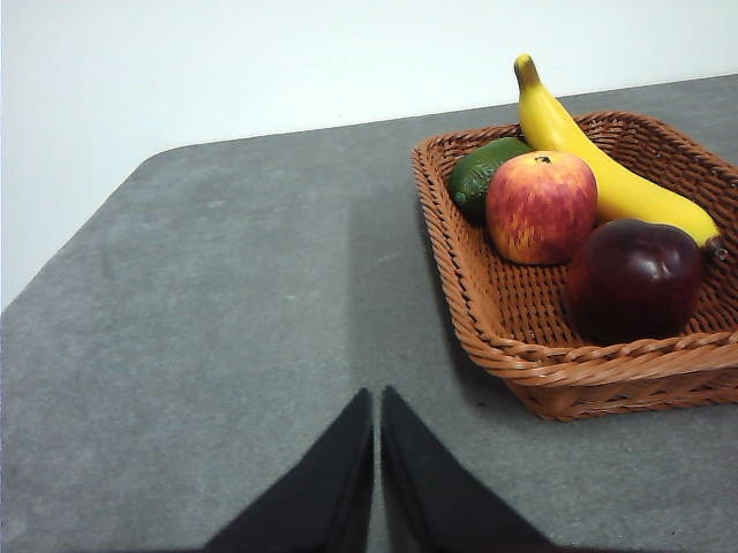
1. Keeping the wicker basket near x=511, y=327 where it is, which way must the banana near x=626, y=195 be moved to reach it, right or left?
Left.
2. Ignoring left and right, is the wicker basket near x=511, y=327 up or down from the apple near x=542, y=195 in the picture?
Down.
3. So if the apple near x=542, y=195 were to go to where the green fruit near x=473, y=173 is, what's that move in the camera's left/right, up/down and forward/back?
Left 0.029 m, up 0.026 m and forward 0.066 m.
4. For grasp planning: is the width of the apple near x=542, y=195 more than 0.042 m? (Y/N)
Y.
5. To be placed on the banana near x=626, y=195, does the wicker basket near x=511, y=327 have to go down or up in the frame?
Up.
